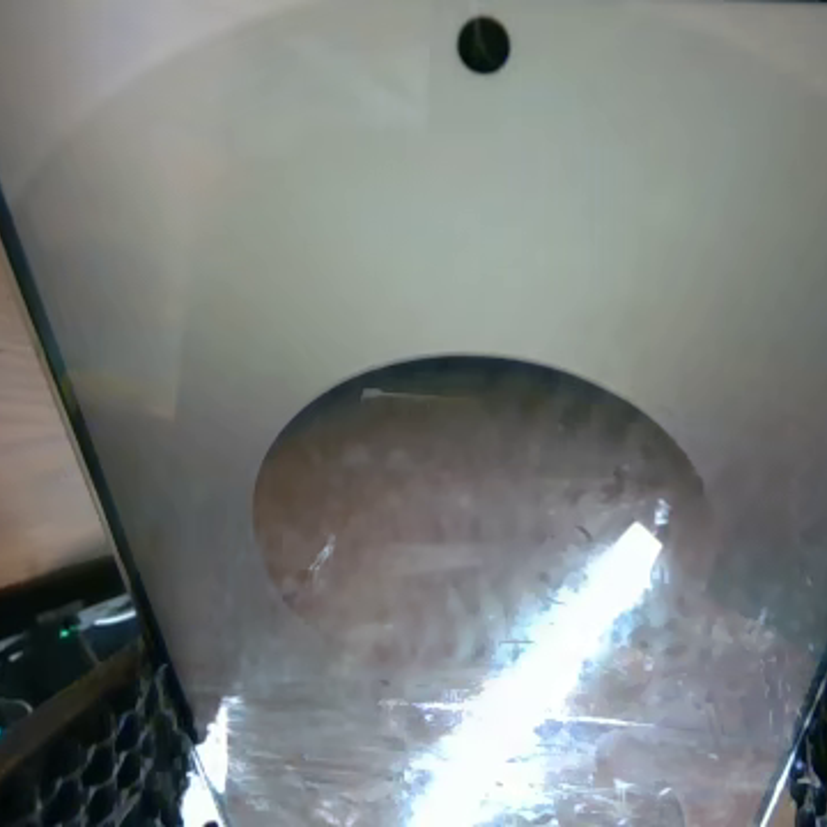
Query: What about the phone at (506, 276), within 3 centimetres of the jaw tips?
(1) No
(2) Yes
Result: (1) No
